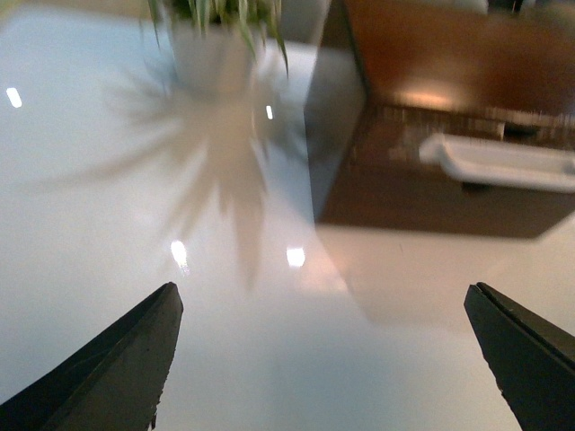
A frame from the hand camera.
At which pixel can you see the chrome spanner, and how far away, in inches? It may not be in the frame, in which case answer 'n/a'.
n/a
